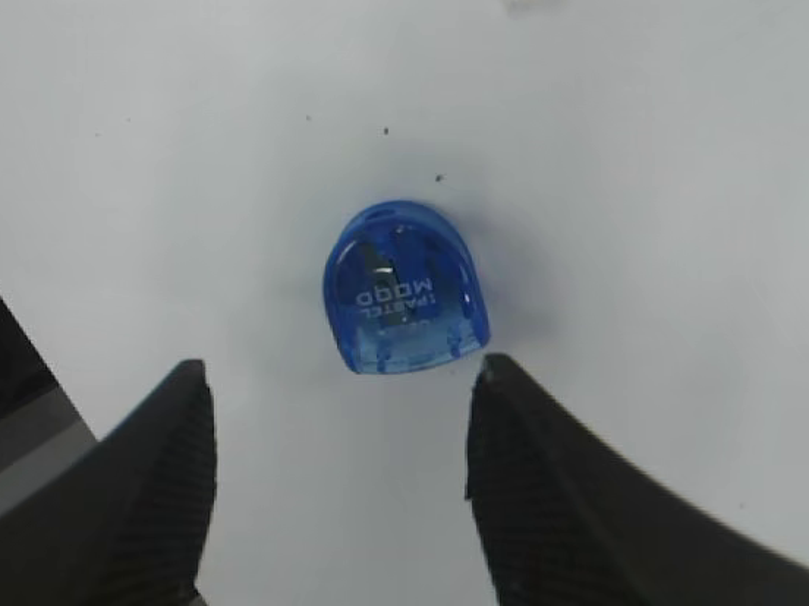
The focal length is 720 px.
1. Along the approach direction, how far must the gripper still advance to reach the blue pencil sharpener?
approx. 4.4 centimeters
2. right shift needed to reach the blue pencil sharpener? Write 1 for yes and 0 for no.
1
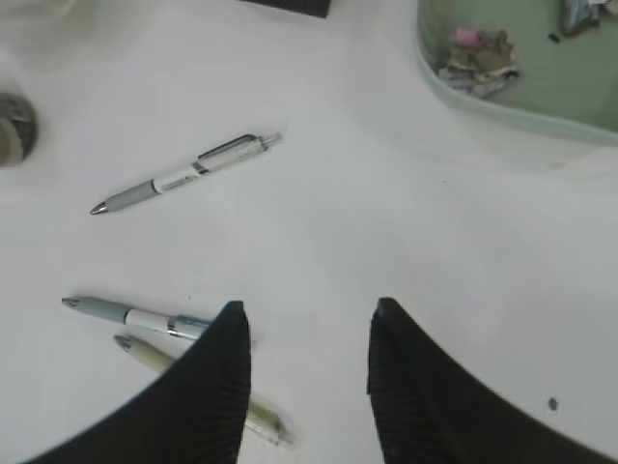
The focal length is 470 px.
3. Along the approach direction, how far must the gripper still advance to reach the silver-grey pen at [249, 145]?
approx. 21.1 centimeters
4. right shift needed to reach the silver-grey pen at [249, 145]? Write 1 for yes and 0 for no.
0
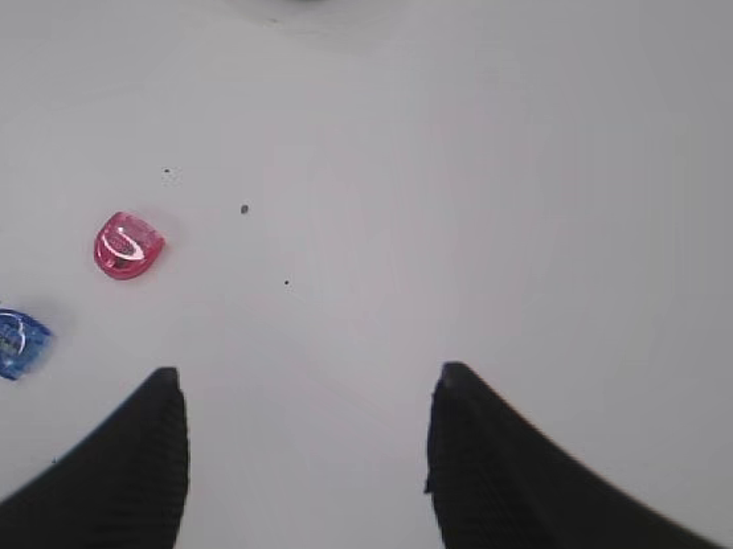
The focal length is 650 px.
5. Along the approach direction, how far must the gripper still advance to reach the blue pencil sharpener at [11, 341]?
approx. 23.8 centimeters
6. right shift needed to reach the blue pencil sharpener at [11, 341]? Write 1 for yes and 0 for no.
0
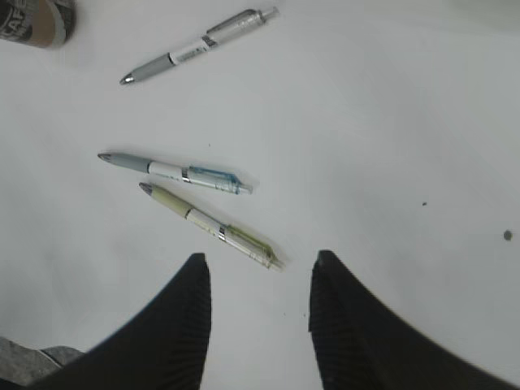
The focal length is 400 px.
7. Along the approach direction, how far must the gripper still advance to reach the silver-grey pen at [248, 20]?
approx. 23.9 centimeters
